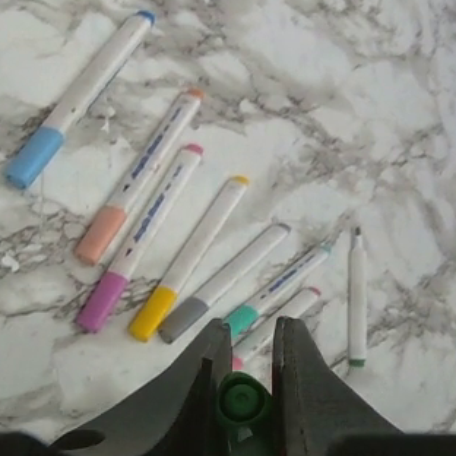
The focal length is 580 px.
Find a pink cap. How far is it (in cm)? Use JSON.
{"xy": [95, 312], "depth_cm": 27.8}
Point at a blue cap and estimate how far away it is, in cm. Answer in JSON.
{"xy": [44, 143], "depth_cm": 25.9}
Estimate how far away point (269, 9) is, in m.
0.399
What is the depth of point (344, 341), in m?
0.457
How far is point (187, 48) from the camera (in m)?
0.340
